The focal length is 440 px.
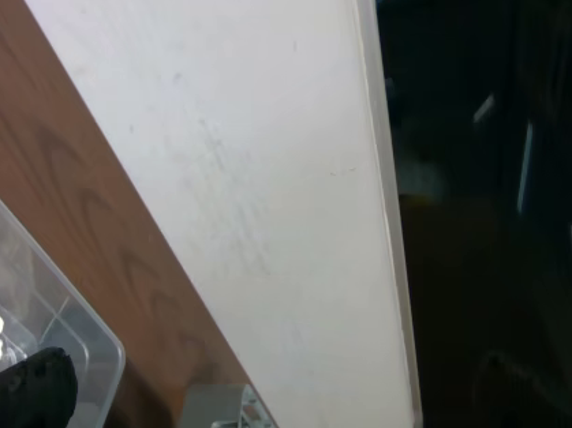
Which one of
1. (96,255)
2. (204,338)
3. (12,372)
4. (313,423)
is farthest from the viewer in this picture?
(313,423)

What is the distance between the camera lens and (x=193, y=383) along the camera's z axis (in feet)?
2.494

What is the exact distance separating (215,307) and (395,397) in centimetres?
52.3

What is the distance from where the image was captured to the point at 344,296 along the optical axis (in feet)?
2.713

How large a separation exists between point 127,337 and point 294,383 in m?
0.558

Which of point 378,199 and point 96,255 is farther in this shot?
point 378,199

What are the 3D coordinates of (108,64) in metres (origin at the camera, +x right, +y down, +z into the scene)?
(-0.222, -0.187, 0.547)

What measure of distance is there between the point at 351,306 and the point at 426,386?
1.184 feet

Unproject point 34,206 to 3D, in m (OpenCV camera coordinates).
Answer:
(-0.271, -0.008, 0.468)

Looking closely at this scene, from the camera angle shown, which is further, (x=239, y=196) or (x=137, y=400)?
(x=239, y=196)

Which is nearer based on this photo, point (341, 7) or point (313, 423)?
point (341, 7)

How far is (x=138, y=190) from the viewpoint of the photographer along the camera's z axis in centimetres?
67.5

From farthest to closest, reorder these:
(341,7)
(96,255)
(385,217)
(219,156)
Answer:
(385,217) → (219,156) → (96,255) → (341,7)

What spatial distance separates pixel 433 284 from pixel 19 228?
2.270 feet

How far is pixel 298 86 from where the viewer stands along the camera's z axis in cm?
56.2

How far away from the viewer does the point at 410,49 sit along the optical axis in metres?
0.536

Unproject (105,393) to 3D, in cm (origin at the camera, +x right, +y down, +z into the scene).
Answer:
(-15.6, 15.5, 37.5)

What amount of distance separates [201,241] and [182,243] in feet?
0.111

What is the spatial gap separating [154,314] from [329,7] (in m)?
0.492

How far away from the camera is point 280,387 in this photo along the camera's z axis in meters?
1.060

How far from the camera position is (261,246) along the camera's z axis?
74.6cm

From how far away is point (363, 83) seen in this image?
1.831ft

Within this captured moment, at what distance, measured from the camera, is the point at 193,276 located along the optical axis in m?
0.803
